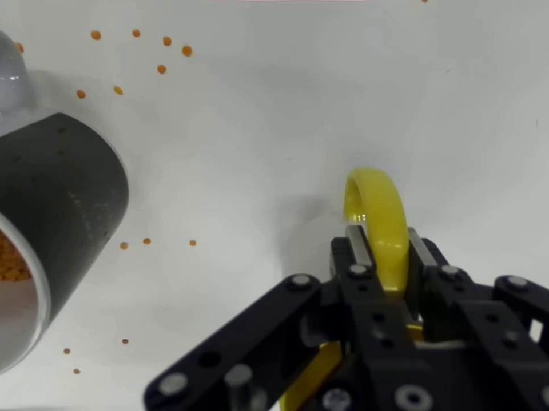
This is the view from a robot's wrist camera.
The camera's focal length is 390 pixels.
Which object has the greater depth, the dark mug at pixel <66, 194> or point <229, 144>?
point <229, 144>
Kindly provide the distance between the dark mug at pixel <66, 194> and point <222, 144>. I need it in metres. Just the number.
0.086
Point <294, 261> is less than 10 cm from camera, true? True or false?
false
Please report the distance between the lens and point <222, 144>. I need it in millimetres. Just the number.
225
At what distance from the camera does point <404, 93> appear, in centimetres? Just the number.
21.7
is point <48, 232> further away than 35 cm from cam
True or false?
false
